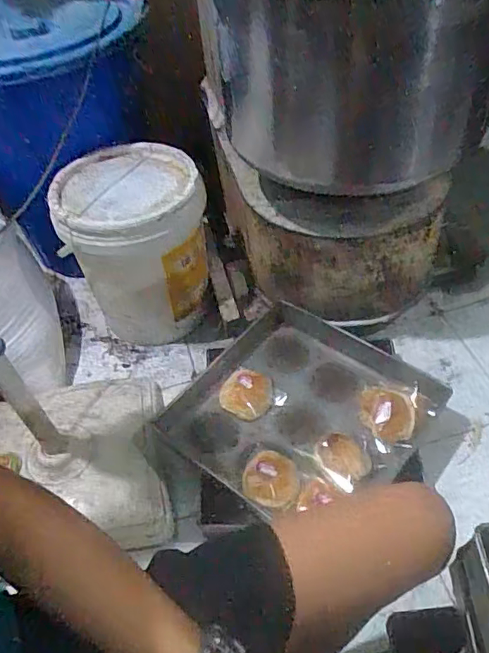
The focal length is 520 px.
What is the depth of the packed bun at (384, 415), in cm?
98.8
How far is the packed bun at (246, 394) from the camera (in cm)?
104.5
